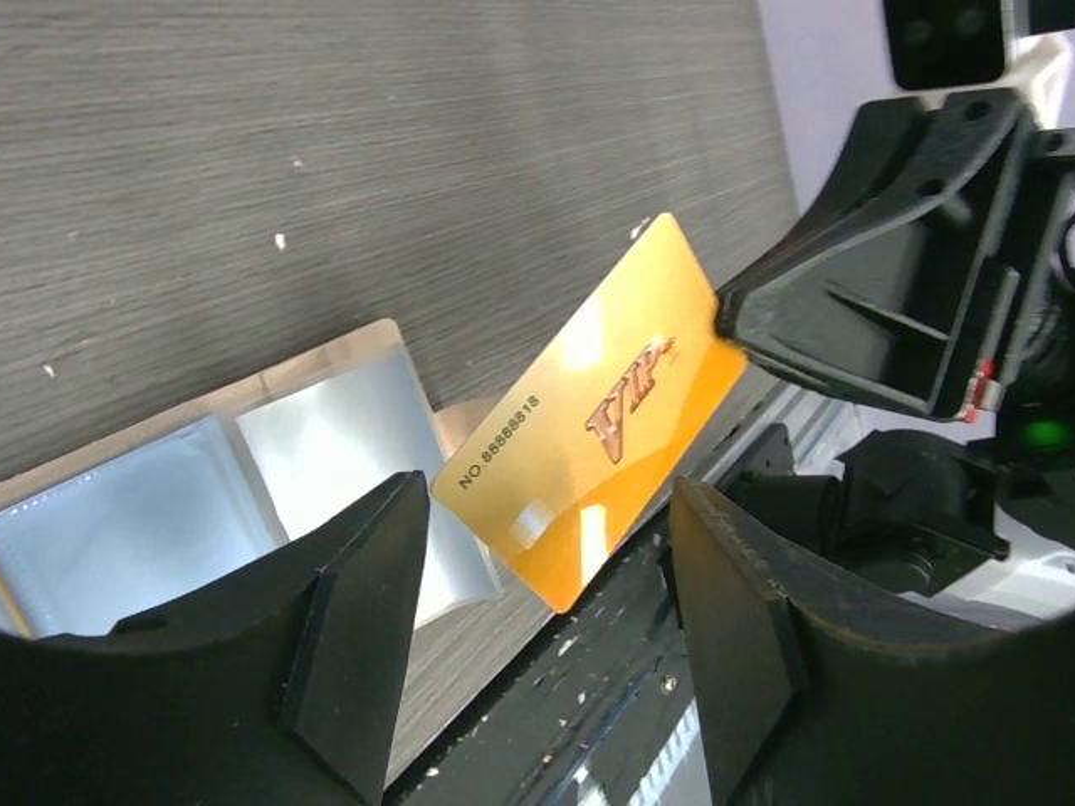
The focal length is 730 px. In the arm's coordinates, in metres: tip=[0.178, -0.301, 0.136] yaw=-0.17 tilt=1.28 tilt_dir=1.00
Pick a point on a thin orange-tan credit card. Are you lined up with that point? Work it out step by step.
Thin orange-tan credit card: pixel (551, 479)
Spot straight below the gripper: (493, 497)
Offset right in the image ≈ 0.013 m
Offset up in the image ≈ 0.004 m
Image right, in the arm's axes = (cos(yaw), sin(yaw)) = (cos(-0.17), sin(-0.17)) = (0.986, -0.169)
Image up, in the arm's axes = (-sin(yaw), cos(yaw)) = (0.169, 0.986)
Move = offset right × image right + offset up × image up = 0.013 × (0.986, -0.169) + 0.004 × (0.169, 0.986) = (0.013, 0.002) m
Target = tip + move = (0.178, -0.301) + (0.013, 0.002) = (0.191, -0.299) m
Distance to move = √(0.013² + 0.002²) = 0.013 m
Lined up (within 0.02 m)? 0.013 < 0.02, so yes
